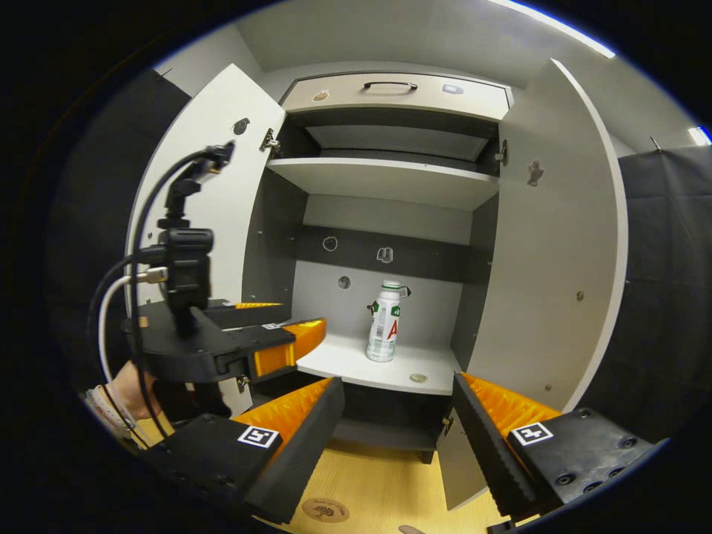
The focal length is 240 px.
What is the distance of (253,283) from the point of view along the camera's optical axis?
19.05 inches

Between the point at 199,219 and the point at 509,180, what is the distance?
48.5 centimetres

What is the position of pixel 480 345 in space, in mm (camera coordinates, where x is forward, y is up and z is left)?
(316, -143, -193)

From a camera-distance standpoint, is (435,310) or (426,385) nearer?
(426,385)

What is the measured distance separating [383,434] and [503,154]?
70.8cm

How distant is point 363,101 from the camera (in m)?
0.368

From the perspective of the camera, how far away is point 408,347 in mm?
542

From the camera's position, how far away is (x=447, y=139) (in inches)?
18.73

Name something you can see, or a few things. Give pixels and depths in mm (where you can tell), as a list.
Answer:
- small round disc (418, 378): 387 mm
- handle (391, 84)
- bottle (383, 321): 462 mm
- round brown coaster (325, 509)
- wooden table (392, 490)

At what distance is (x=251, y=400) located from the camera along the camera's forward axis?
432mm

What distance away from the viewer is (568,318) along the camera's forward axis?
0.435 feet

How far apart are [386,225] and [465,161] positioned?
33.2cm

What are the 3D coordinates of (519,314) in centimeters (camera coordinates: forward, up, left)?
(22.3, -6.4, -18.8)

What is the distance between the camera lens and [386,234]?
0.618m

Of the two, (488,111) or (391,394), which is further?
(391,394)

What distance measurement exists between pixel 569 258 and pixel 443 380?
0.349 m

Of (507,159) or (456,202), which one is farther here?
(456,202)

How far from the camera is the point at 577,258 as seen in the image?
0.436 ft
